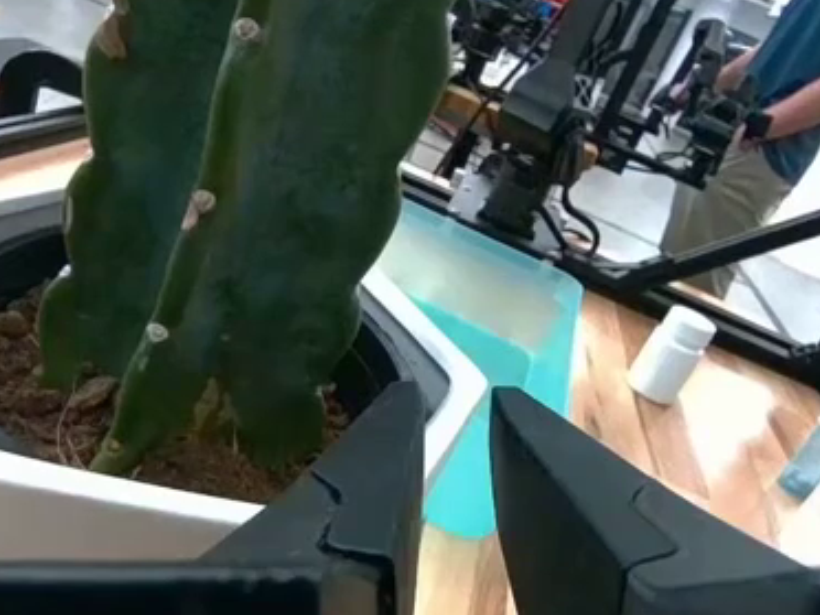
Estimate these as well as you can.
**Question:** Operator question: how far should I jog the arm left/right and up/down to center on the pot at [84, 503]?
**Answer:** left by 2.5 in and down by 0.7 in

